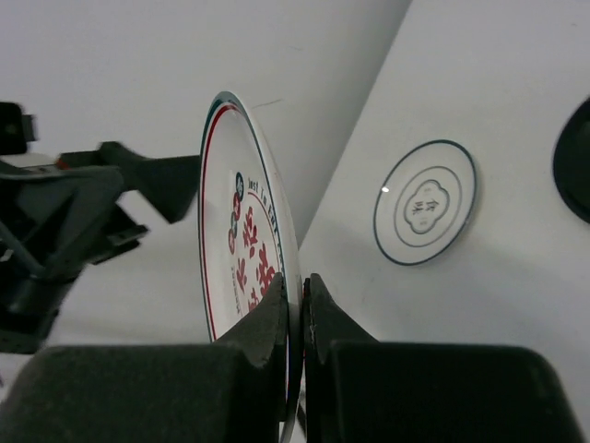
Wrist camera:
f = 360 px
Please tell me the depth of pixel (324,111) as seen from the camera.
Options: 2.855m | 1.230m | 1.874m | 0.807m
0.807m
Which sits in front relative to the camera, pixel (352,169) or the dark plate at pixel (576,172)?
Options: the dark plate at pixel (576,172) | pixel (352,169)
the dark plate at pixel (576,172)
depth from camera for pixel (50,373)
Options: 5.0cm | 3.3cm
3.3cm
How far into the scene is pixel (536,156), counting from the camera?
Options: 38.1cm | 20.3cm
38.1cm
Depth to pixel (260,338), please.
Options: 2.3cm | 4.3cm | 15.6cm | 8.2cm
8.2cm
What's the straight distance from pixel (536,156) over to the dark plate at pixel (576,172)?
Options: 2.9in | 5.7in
2.9in
